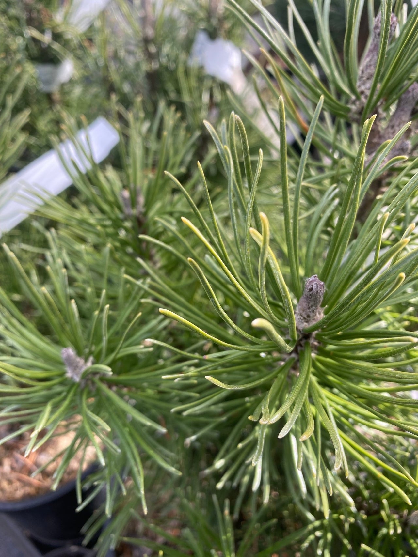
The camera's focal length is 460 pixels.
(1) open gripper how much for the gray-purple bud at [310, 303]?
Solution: It's about 0.5 cm across.
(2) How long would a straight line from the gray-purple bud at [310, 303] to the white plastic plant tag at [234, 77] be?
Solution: ~17.7 cm
